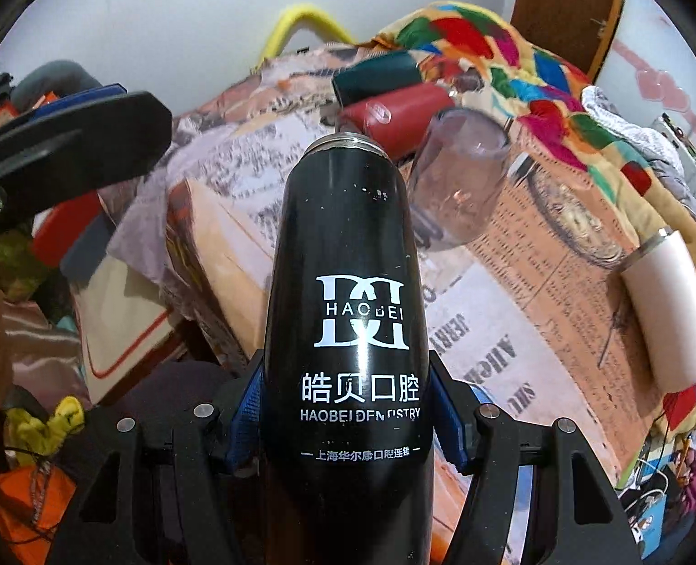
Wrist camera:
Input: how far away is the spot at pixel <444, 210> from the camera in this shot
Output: 18.7 cm or so.
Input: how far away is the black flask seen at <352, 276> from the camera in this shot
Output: 8.9 cm or so.
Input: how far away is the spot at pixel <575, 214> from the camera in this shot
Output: 21.2 cm or so.
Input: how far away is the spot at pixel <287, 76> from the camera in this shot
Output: 42.2 cm or so.
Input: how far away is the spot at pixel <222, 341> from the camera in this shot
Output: 34.5 cm or so.
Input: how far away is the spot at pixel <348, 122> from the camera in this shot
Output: 20.3 cm or so.
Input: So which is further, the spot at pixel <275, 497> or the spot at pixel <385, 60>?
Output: The spot at pixel <385, 60> is further.
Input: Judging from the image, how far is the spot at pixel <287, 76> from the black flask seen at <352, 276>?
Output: Straight line: 52.8 cm.
